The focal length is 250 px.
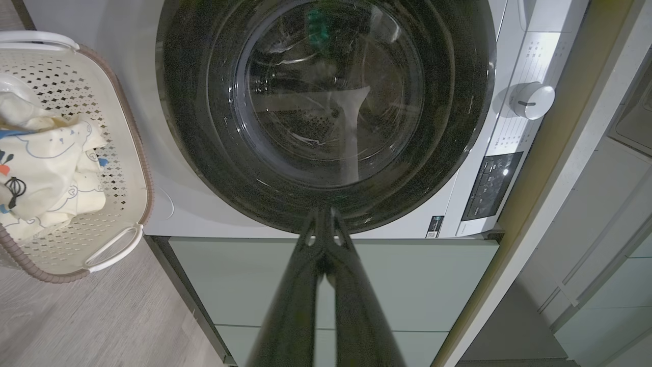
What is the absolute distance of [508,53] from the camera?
0.33 m

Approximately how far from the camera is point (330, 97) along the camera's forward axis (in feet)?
1.35

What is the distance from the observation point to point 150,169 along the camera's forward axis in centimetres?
49.0

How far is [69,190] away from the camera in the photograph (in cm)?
36.6

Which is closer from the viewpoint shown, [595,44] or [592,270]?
[595,44]

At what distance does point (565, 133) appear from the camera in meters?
0.37

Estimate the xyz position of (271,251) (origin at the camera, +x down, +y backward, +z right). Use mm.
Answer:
(179, -608, -126)

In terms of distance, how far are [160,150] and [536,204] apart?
70.1 centimetres

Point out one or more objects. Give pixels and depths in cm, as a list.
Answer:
- basket (146, 193): 44.2 cm
- control knob (530, 99): 35.1 cm
- door (203, 152): 41.4 cm

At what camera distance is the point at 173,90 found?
0.36m

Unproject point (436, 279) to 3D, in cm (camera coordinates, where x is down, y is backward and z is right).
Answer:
(25.1, -61.6, 27.7)

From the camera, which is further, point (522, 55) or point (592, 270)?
point (592, 270)

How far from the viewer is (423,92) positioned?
0.39 meters

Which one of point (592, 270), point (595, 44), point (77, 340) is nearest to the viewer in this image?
point (595, 44)

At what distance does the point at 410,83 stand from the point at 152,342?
0.94 metres

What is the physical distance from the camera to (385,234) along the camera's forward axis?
540mm

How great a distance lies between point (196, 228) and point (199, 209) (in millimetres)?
68

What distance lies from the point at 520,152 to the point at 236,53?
49.4cm
